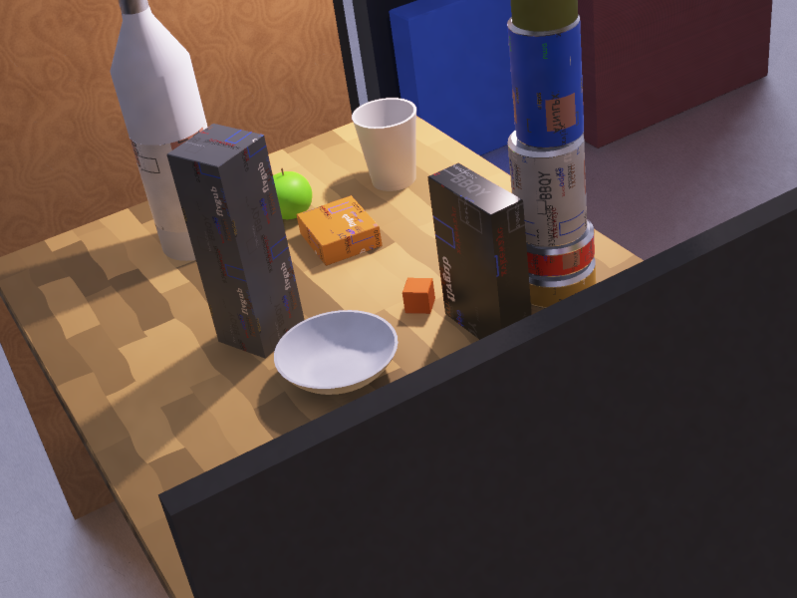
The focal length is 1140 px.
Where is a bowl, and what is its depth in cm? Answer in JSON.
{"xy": [336, 351], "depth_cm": 116.9}
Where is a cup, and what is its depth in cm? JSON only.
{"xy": [389, 142], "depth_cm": 137.6}
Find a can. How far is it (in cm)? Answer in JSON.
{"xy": [550, 191], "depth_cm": 111.1}
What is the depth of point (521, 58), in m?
1.043
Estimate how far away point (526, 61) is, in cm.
104.1
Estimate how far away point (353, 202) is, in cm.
135.9
